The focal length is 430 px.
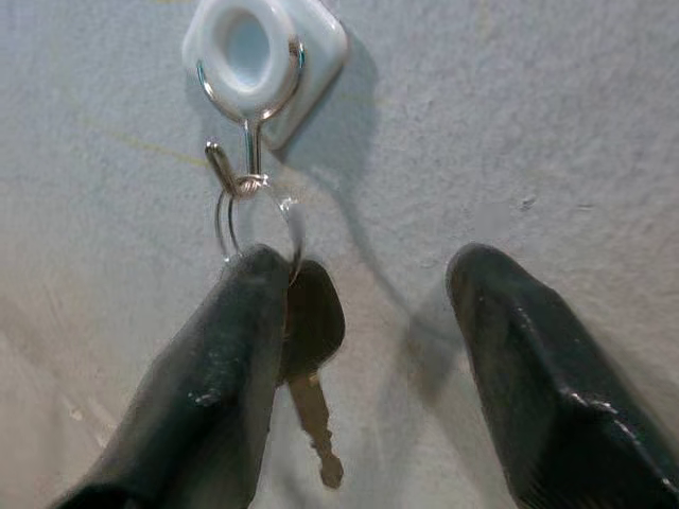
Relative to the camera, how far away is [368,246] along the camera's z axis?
5.01 inches

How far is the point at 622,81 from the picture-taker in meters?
0.082

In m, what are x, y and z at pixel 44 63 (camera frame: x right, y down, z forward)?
(-0.117, -0.073, 0.171)

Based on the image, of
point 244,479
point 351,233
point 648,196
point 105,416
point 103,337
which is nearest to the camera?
point 244,479

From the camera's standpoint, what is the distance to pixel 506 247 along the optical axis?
0.106 meters

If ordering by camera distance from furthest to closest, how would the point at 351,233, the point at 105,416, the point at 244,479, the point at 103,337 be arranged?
the point at 105,416 → the point at 103,337 → the point at 351,233 → the point at 244,479

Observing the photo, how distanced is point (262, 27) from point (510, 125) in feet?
0.221

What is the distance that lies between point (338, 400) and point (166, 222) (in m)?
0.096

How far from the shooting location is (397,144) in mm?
112

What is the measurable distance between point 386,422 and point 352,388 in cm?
1.7

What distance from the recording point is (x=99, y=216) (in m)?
0.192

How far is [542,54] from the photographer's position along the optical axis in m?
0.086

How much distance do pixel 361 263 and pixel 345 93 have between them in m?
0.049

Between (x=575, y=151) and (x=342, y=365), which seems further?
(x=342, y=365)

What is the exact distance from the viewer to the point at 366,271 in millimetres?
130

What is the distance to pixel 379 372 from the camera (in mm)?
143

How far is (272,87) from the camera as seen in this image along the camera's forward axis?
0.116 metres

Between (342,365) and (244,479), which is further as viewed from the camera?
(342,365)

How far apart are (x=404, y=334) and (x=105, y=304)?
167 mm

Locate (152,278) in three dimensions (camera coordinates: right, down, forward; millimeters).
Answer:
(-83, 14, 191)

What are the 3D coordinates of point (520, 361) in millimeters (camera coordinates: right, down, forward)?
(29, 18, 68)

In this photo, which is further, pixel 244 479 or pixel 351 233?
pixel 351 233

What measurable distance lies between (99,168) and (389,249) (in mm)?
131
